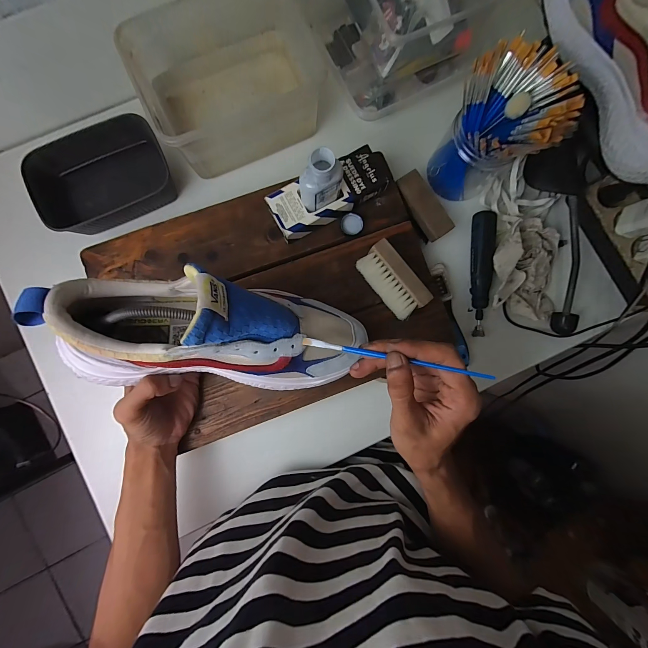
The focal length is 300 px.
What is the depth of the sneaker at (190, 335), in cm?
27.6
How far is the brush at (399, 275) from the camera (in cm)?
36.5
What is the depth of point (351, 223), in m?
0.376
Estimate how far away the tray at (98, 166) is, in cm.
38.9
